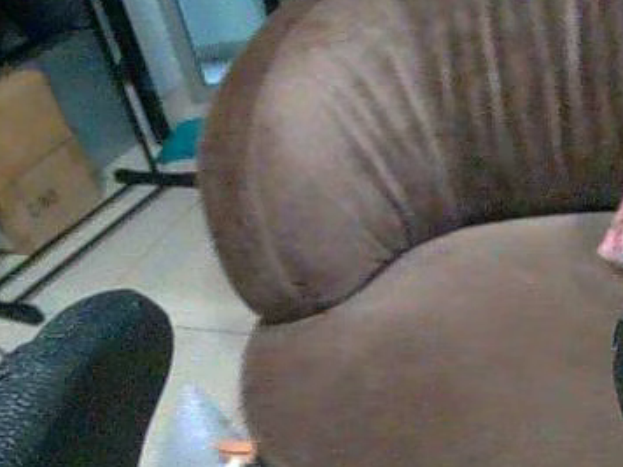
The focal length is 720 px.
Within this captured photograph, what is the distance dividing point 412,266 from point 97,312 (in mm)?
821

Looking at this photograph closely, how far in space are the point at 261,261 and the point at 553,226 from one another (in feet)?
1.235

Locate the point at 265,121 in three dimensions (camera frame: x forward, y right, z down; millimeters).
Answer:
(815, -50, -124)

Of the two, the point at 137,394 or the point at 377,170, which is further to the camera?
the point at 377,170

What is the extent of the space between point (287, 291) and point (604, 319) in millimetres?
350

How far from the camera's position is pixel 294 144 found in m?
0.825

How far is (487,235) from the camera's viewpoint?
92.0 cm

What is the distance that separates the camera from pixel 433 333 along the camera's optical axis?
29.41 inches

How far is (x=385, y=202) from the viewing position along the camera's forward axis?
90.2 centimetres

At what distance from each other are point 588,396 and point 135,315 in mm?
604

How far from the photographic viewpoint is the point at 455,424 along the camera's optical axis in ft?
2.087

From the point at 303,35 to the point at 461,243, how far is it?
32.4 centimetres

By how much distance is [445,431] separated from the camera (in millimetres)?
634

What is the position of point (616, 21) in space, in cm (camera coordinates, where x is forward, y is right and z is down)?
(83.4, 35.7, -24.6)

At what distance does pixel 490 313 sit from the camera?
2.466 ft

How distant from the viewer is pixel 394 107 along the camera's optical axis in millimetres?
892

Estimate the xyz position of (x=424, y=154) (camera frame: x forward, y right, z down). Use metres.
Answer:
(0.911, 0.145, -0.098)

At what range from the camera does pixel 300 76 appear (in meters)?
0.847

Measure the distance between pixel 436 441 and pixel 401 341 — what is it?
14.2 cm

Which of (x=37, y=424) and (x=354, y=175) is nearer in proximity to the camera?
(x=37, y=424)
